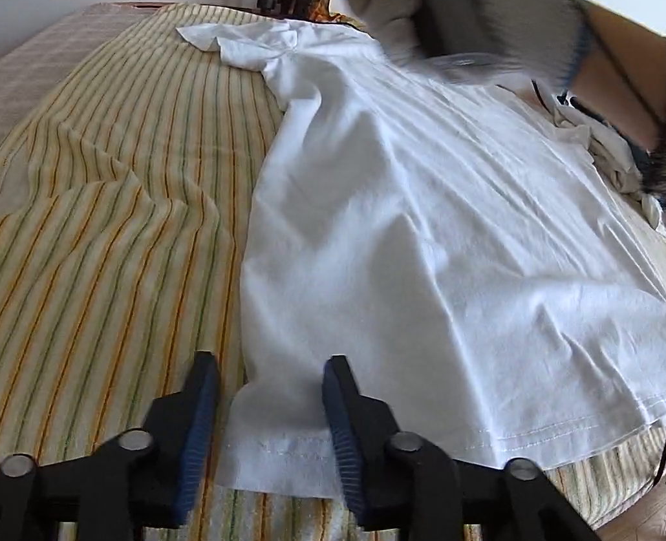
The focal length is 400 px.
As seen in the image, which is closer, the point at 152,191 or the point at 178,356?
the point at 178,356

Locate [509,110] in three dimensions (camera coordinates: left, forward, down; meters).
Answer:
(-0.235, 0.449, -0.201)

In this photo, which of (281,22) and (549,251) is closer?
(549,251)

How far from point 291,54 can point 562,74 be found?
243 millimetres

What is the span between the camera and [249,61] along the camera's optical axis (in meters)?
0.290

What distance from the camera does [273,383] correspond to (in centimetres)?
11.1

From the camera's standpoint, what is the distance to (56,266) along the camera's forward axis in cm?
12.1

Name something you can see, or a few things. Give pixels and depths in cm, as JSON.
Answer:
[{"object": "yellow striped towel", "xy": [98, 270], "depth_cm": 12.7}, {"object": "white T-shirt", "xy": [434, 218], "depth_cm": 20.8}]

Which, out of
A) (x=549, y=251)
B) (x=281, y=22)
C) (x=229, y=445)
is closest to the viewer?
(x=229, y=445)

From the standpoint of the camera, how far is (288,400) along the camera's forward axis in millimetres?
109

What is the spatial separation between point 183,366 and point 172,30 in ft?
1.226

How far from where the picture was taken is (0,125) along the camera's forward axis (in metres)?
0.174

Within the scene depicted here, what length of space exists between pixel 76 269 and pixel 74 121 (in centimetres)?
12.3

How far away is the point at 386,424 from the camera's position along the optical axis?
0.286 feet

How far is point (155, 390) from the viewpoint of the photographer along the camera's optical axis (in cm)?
10.9

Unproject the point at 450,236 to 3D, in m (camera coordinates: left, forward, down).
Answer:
(-0.062, 0.202, -0.017)

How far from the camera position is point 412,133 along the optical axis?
27.9cm

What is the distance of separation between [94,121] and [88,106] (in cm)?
2.3
